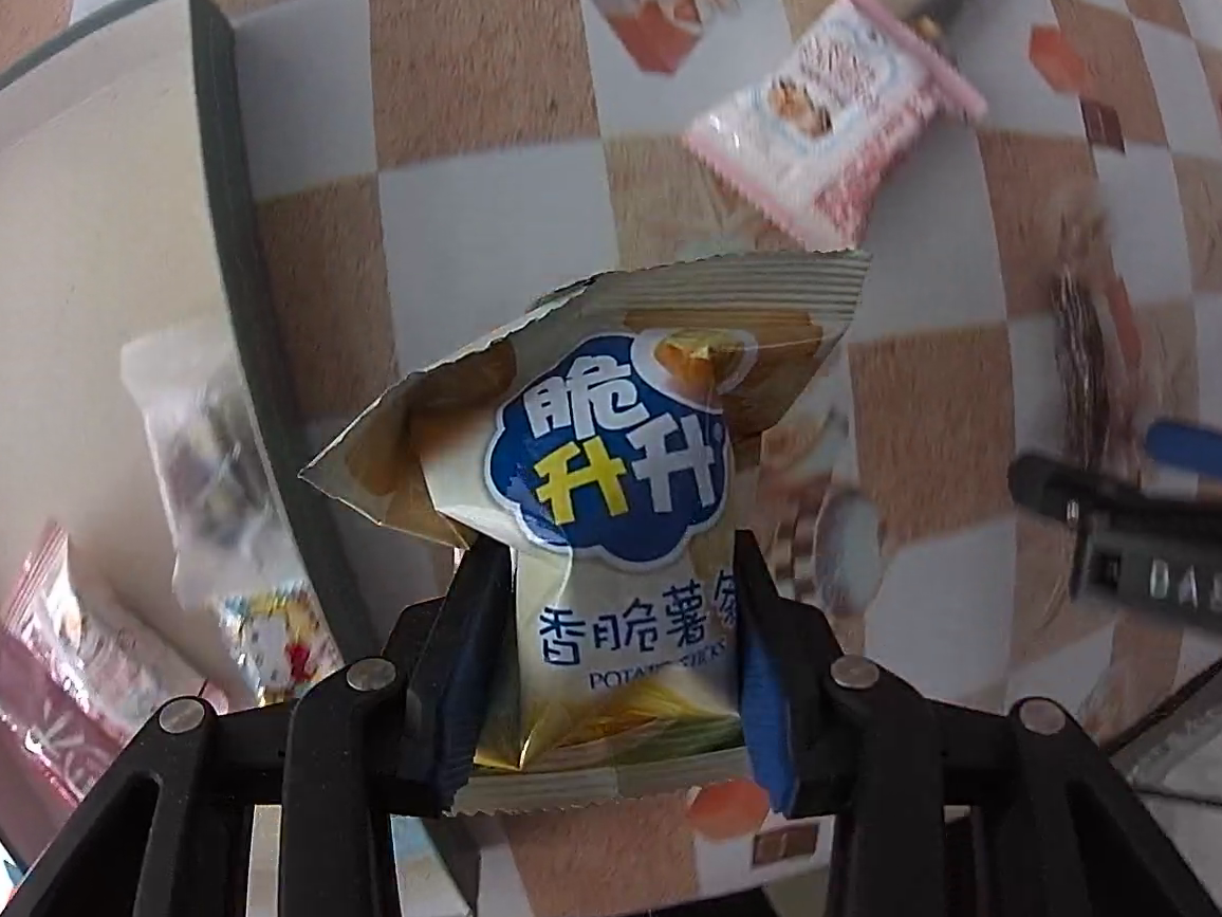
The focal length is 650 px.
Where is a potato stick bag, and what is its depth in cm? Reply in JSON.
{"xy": [593, 436], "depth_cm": 9.0}
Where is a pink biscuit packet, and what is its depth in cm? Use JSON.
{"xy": [811, 141], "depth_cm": 16.1}
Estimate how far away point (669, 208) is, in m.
0.173
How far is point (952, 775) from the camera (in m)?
0.062
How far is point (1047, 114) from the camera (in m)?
0.184
